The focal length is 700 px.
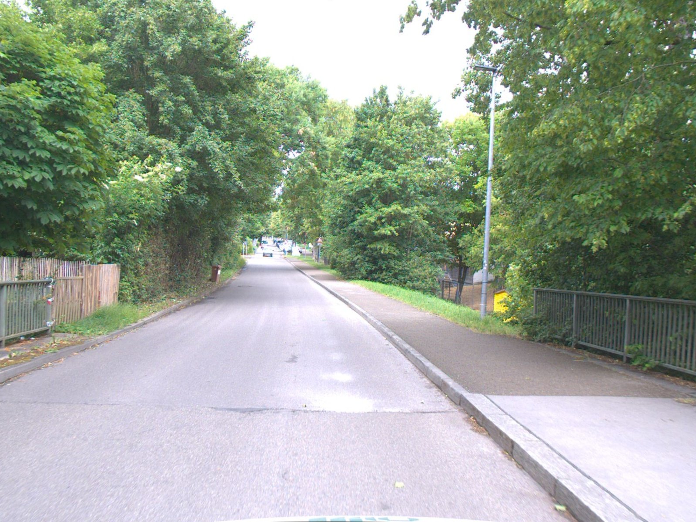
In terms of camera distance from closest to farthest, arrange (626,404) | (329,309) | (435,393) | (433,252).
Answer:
(626,404) < (435,393) < (329,309) < (433,252)

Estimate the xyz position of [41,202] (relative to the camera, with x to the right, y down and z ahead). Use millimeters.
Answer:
(-5396, -990, 12188)

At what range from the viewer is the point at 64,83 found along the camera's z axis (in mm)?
12025

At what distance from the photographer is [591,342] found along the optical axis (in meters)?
12.2

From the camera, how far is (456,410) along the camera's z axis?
7.48m

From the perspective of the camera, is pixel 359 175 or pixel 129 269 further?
pixel 359 175

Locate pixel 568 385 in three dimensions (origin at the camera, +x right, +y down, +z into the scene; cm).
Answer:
(266, 143, 857)

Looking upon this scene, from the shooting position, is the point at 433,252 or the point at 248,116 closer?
the point at 248,116

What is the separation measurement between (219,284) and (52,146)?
2749 centimetres

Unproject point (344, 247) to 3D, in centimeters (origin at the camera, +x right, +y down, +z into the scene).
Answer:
(-25, -87, 4713)

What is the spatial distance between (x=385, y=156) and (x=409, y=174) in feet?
10.2

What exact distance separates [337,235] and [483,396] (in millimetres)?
39870

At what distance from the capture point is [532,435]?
19.6 feet

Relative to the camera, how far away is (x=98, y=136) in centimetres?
1303

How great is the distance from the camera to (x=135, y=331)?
15.3 m

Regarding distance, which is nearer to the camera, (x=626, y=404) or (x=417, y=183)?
(x=626, y=404)

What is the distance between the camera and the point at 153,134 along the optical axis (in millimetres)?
23071

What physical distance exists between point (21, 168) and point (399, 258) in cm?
3519

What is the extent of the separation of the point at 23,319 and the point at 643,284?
990cm

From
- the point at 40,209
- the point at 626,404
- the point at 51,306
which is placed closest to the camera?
the point at 626,404

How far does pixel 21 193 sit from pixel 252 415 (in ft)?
21.2

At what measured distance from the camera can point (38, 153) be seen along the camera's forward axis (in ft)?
36.6

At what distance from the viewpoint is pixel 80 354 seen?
11.5m
